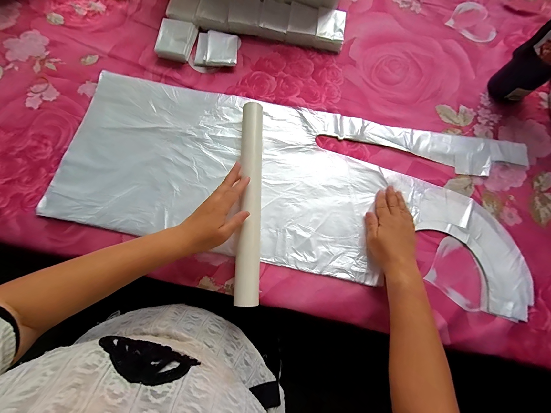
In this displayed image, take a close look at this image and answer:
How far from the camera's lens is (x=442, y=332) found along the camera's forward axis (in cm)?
38.4

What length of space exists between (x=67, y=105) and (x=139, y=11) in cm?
27.1

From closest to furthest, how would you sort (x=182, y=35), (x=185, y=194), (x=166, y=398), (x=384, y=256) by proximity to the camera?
1. (x=166, y=398)
2. (x=384, y=256)
3. (x=185, y=194)
4. (x=182, y=35)

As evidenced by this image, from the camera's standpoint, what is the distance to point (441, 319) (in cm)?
38.2

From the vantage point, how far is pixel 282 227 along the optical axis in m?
0.422

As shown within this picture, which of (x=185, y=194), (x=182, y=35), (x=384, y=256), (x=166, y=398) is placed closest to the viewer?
(x=166, y=398)

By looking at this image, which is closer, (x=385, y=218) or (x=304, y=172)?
(x=385, y=218)

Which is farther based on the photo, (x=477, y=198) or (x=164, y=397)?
(x=477, y=198)

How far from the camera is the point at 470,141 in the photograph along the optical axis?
47.2 cm

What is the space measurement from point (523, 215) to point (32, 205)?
89.4cm

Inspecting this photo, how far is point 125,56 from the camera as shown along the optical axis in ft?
1.658

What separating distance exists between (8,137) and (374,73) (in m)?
0.748

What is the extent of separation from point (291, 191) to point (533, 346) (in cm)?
47.1

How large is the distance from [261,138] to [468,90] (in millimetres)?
468

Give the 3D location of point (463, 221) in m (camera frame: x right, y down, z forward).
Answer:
(0.341, 0.028, 0.426)

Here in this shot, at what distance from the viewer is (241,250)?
37.9cm

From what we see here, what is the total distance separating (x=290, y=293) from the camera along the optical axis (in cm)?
39.8

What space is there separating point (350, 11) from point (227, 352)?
2.494 ft

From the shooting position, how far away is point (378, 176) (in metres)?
0.451

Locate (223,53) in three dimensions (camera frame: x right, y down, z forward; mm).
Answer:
(-109, -321, 492)

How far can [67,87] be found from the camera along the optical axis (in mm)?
475

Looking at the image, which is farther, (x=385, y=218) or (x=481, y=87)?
(x=481, y=87)

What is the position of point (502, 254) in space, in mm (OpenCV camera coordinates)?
(401, 85, 415)
